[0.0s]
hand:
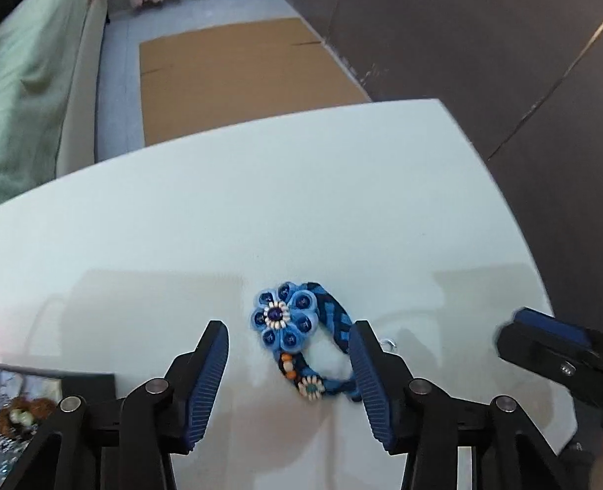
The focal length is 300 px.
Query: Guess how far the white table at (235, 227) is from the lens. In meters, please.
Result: 0.186
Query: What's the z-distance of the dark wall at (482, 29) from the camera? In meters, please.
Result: 0.424
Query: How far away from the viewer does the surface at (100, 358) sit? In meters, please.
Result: 0.142
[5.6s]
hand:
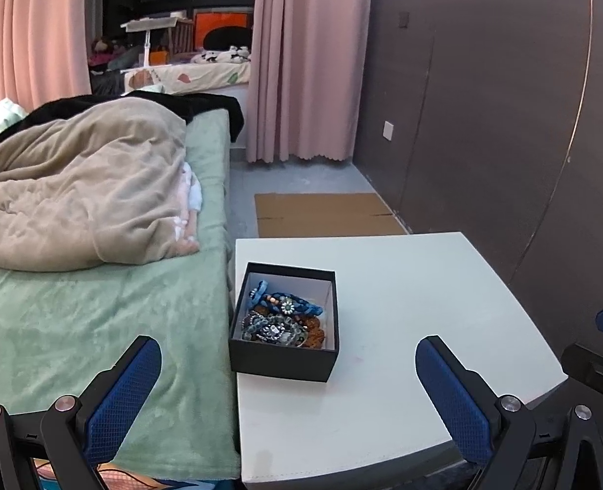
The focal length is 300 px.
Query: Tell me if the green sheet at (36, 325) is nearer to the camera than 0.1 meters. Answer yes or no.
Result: no
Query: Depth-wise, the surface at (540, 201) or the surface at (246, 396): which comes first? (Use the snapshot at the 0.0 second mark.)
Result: surface at (246, 396)
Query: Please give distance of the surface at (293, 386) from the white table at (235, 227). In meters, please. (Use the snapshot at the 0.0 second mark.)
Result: 0.102
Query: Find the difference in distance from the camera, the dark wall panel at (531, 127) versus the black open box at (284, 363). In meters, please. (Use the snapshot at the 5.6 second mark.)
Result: 0.353
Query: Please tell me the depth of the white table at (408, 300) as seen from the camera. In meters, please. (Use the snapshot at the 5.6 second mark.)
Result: 0.409
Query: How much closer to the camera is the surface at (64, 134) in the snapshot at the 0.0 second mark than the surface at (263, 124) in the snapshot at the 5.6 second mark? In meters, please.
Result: 1.261
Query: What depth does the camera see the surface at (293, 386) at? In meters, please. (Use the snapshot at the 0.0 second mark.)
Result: 0.157
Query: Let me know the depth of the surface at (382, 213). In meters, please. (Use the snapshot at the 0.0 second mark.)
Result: 0.205
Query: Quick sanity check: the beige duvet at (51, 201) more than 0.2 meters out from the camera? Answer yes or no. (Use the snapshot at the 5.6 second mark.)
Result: yes
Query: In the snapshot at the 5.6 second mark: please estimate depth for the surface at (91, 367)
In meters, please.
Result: 0.268
